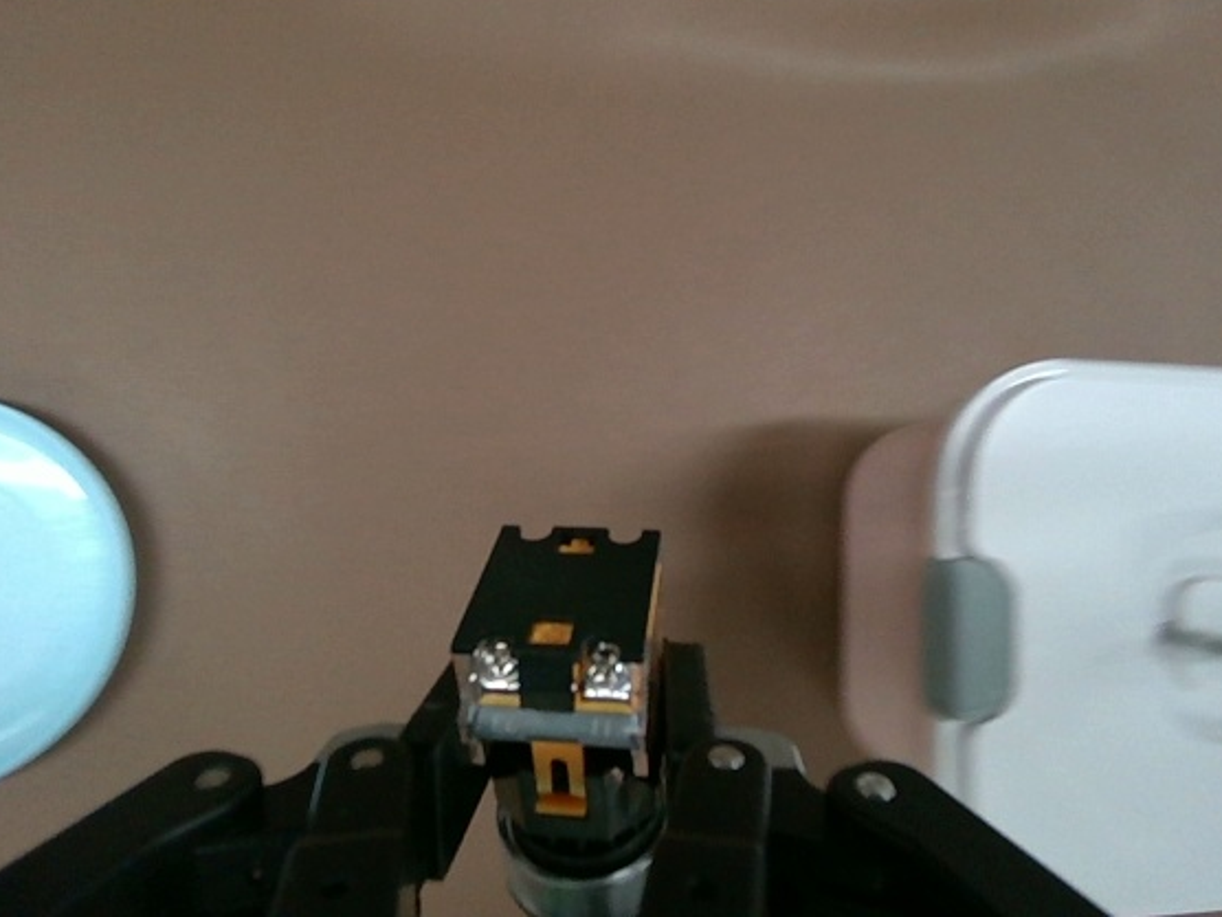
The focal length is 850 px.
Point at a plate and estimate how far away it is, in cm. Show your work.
Location: (23, 533)
Opposite edges: (26, 416), (26, 761)
Size in pixels = 761 - 416 = 345 px
Actual size: about 15.8 cm
Depth = focal length * actual size / size in pixels = 850 * 15.8 / 345 = 38.9 cm
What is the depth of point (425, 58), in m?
0.47
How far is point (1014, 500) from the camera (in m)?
0.35
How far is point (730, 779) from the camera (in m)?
0.11
